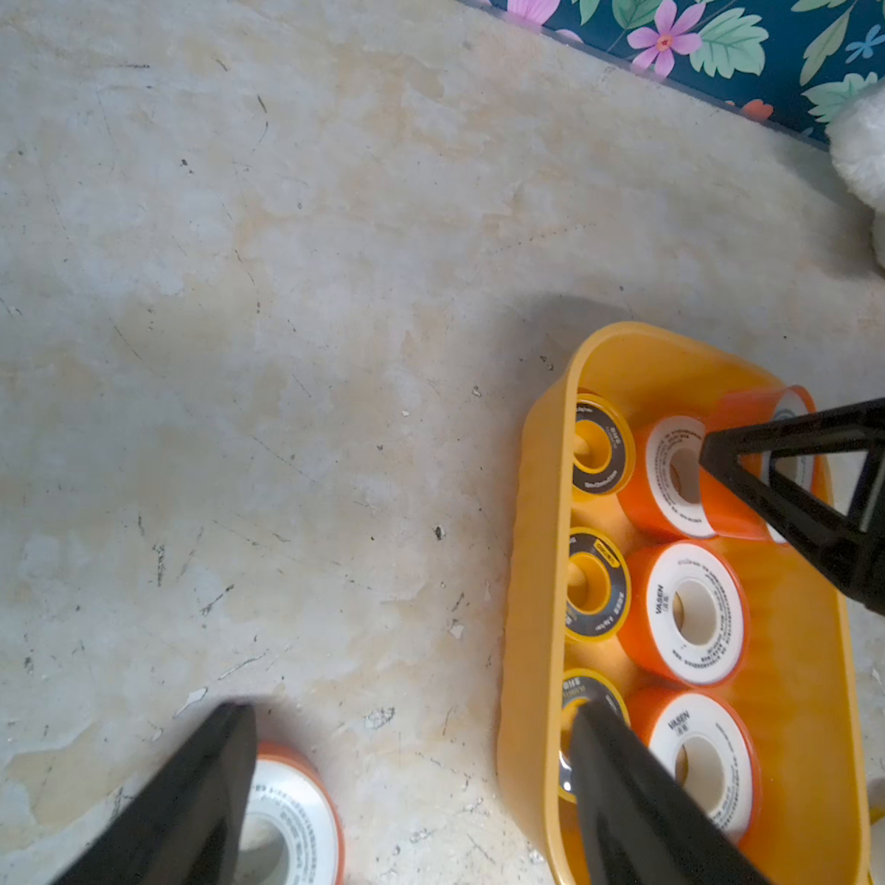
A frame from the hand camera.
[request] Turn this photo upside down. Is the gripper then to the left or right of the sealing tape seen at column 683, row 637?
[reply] right
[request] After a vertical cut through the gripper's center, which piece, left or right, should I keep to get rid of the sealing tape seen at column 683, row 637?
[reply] left
